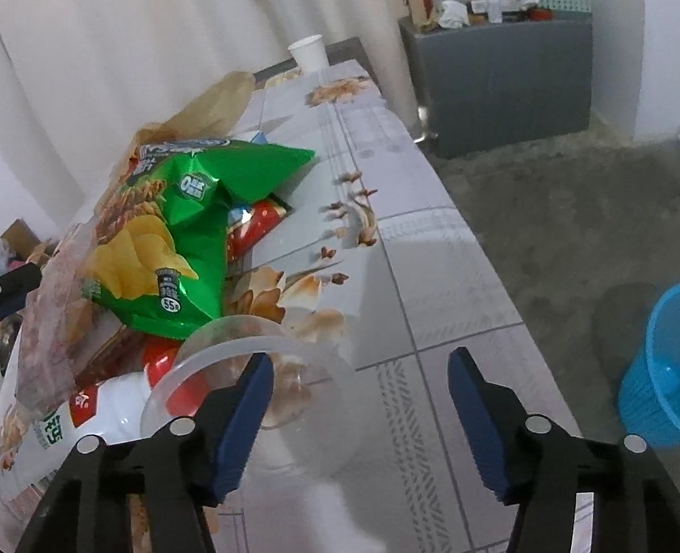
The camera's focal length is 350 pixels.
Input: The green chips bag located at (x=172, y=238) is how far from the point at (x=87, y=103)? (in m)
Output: 1.071 meters
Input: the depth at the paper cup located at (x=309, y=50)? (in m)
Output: 0.607 meters
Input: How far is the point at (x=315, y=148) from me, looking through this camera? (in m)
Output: 0.346 meters
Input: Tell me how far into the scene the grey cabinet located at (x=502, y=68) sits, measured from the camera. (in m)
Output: 0.786 meters
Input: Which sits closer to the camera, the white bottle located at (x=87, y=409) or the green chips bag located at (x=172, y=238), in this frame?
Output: The white bottle
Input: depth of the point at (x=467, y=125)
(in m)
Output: 0.936 meters
